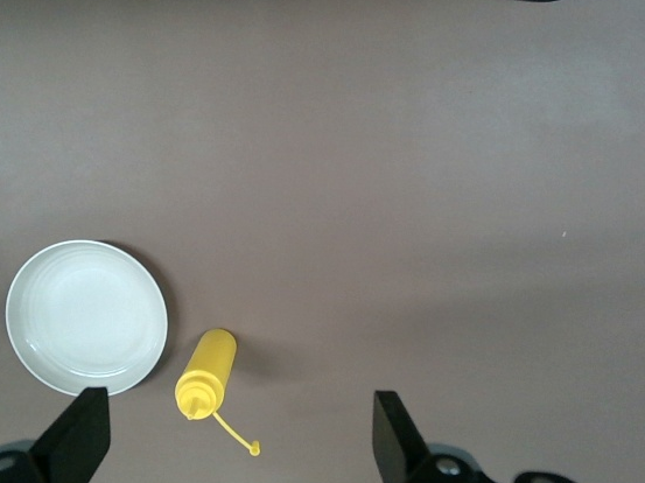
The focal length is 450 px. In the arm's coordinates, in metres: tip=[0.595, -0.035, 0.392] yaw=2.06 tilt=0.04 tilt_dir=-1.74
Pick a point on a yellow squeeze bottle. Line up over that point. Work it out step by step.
Yellow squeeze bottle: pixel (200, 386)
Going straight down, the gripper lands at: (272, 255)
Error right in the image ≈ -0.066 m
Error up in the image ≈ -0.105 m
Image right, in the arm's axes = (cos(yaw), sin(yaw)) = (cos(2.06), sin(2.06)) = (-0.470, 0.883)
Image up, in the arm's axes = (-sin(yaw), cos(yaw)) = (-0.883, -0.470)
Move = error right × image right + error up × image up = -0.066 × (-0.470, 0.883) + (-0.105) × (-0.883, -0.470) = (0.124, -0.009) m
Target = tip + move = (0.595, -0.035) + (0.124, -0.009) = (0.719, -0.044) m
Distance to move = √(0.124² + (-0.009)²) = 0.124 m
Already lined up (within 0.02 m)? 0.124 ≥ 0.02, so no
